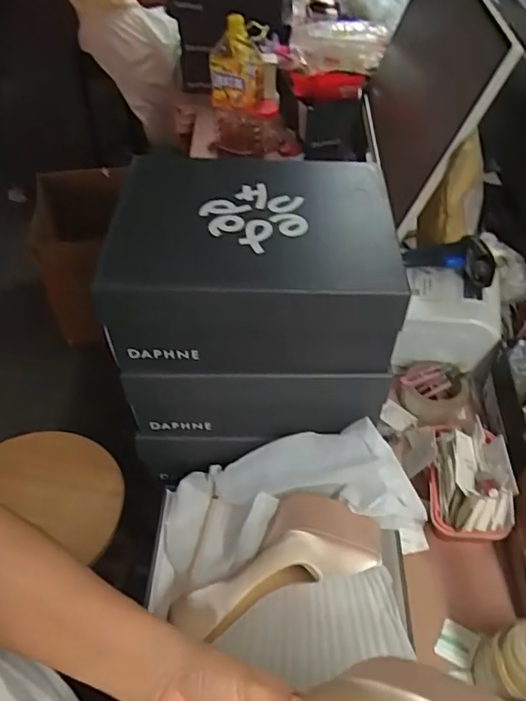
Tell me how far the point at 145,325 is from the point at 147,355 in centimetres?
4.4

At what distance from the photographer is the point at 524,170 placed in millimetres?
994

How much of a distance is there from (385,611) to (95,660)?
353 millimetres

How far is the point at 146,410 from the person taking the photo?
637 millimetres

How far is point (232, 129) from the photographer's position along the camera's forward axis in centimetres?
124.5

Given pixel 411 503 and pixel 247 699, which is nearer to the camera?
pixel 247 699

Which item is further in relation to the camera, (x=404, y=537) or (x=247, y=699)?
(x=404, y=537)

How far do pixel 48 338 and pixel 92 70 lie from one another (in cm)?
99.9

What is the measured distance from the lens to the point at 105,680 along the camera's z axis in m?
0.370

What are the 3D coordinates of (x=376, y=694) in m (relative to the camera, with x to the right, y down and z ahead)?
(0.075, 0.228, 0.338)

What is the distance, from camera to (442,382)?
844 millimetres

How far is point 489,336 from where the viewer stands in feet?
2.608

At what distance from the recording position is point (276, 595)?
64.5 centimetres

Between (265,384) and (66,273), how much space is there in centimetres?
113.9

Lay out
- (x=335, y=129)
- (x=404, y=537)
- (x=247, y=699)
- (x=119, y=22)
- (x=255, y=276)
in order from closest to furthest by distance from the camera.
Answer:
(x=247, y=699)
(x=255, y=276)
(x=404, y=537)
(x=335, y=129)
(x=119, y=22)

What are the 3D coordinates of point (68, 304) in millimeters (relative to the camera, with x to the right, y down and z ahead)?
(-543, -123, 1587)

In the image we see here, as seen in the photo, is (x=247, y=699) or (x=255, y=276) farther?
(x=255, y=276)

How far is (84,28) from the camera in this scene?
1.722 m

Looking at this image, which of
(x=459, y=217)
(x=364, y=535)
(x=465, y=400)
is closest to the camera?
(x=364, y=535)

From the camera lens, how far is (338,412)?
632 millimetres

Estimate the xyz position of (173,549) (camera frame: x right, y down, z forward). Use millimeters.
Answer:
(-111, 250, 671)

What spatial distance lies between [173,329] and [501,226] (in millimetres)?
814

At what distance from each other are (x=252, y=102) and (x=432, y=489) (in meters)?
0.824
